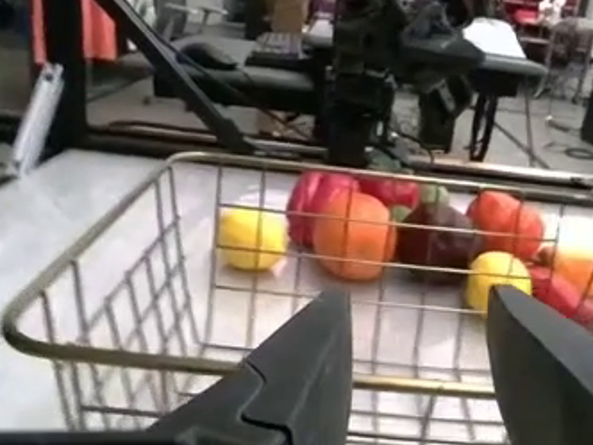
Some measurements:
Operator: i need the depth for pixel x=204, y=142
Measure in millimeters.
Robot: 814mm.
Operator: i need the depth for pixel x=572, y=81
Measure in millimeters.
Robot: 4736mm.
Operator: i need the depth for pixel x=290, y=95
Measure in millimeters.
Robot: 1113mm.
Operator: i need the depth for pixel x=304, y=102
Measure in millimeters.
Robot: 1113mm.
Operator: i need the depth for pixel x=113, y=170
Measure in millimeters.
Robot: 732mm.
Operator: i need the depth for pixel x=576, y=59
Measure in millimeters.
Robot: 4678mm.
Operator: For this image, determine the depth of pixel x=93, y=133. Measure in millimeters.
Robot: 818mm.
